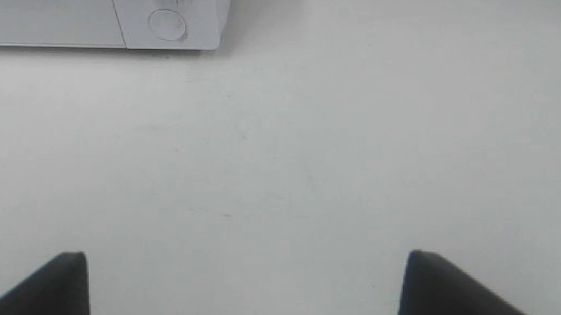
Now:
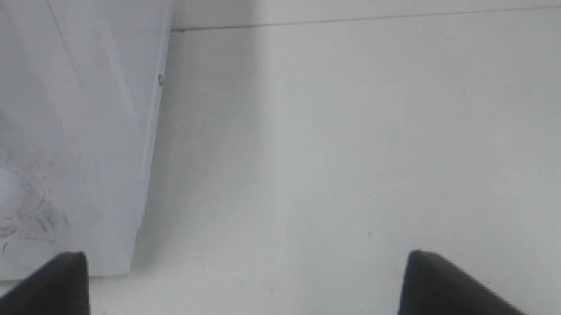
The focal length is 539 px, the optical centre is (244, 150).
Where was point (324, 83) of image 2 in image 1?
out of view
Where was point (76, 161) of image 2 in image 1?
out of view
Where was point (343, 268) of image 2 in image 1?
[351, 62]
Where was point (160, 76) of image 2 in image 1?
out of view
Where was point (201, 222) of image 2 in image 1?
[261, 36]
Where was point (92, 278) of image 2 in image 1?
[192, 58]
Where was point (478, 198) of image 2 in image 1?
[445, 32]
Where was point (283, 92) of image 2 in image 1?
out of view
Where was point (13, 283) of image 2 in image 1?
[143, 57]
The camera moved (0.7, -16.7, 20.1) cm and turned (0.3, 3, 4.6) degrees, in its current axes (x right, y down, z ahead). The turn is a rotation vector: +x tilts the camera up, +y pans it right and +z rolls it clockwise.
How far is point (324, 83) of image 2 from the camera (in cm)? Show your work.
In image 1: out of view, so can't triangulate
Depth ≈ 44.8 cm
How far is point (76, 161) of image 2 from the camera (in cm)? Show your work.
In image 1: out of view, so can't triangulate
Depth ≈ 24.3 cm
